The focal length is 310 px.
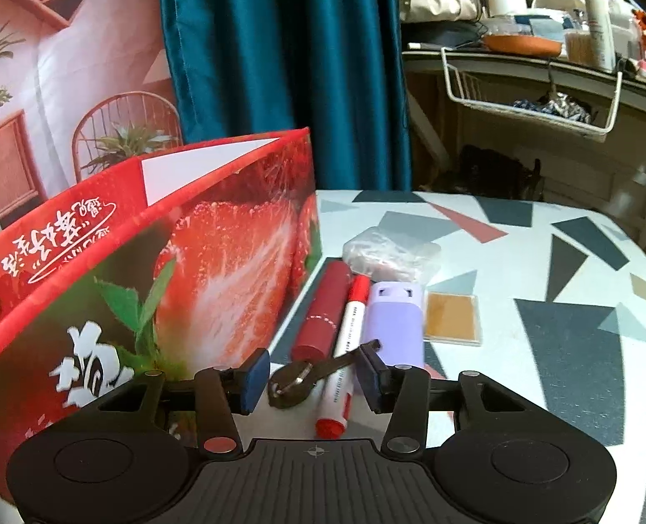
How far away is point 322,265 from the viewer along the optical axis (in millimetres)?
316

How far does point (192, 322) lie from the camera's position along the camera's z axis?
132 millimetres

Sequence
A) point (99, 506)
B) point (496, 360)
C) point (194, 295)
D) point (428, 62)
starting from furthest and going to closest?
point (428, 62), point (496, 360), point (194, 295), point (99, 506)

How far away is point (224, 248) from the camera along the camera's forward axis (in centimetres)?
15.4

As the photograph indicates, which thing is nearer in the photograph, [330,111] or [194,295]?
[194,295]

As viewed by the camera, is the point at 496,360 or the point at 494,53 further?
the point at 494,53

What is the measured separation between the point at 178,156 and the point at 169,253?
0.805ft

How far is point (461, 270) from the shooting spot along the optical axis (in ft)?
0.92

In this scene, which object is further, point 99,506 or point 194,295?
point 194,295

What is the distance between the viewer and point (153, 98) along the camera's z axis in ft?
2.83

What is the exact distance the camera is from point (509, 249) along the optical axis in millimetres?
308

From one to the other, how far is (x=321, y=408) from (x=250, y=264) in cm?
9.2

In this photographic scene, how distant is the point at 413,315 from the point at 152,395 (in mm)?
173

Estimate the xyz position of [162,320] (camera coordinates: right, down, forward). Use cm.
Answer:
(-6.5, 2.3, 11.3)

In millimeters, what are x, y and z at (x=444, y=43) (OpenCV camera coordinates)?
(292, -524, 566)

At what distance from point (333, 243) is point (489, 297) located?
0.18 metres

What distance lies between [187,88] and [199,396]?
1.904 feet

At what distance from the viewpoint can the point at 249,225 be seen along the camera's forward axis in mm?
178

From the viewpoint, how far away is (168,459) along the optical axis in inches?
1.80

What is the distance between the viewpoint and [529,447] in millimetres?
46

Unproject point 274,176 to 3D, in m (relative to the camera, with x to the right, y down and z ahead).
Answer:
(-0.033, -0.058, 0.205)

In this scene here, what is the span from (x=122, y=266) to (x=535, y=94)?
717 mm

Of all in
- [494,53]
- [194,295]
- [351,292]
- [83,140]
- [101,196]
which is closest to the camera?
[194,295]
